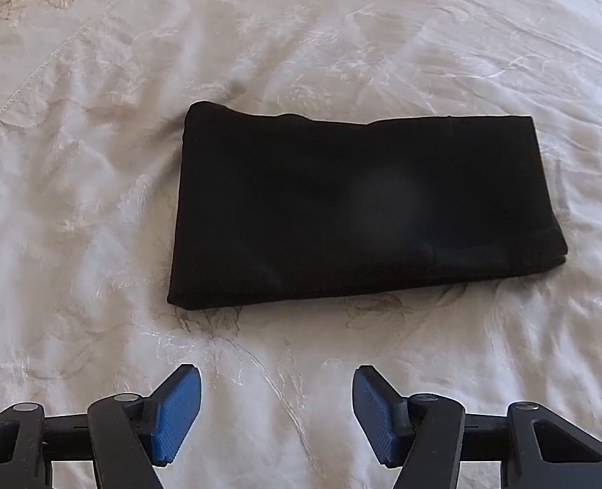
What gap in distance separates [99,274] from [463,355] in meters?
0.286

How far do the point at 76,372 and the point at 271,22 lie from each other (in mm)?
445

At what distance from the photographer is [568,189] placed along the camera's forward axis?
1.276 ft

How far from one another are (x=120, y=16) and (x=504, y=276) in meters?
0.509

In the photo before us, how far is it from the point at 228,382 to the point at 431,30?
471 millimetres

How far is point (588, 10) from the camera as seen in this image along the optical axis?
60.4 centimetres

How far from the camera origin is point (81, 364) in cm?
29.6

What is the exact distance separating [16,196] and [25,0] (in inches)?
11.10

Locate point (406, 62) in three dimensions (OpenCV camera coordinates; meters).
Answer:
(0.118, -0.203, 0.475)

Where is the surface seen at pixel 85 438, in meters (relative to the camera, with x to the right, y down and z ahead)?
(-0.047, 0.042, 0.086)

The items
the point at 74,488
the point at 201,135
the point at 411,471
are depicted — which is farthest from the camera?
the point at 201,135

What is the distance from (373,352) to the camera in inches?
12.45

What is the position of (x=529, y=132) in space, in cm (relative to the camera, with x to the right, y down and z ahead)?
(20.2, -10.1, 36.3)

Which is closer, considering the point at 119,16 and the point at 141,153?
the point at 141,153

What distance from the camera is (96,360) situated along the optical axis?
0.299 m

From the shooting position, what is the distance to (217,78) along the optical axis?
459 millimetres

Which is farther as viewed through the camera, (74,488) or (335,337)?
(335,337)

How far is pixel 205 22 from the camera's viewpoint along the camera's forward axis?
516 mm

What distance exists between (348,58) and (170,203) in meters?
0.253

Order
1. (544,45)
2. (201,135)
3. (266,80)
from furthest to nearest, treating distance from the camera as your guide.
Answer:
(544,45) → (266,80) → (201,135)

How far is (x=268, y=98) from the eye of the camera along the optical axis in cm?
44.4

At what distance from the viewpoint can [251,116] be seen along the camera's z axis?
41.9 centimetres

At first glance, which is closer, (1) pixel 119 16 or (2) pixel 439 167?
(2) pixel 439 167
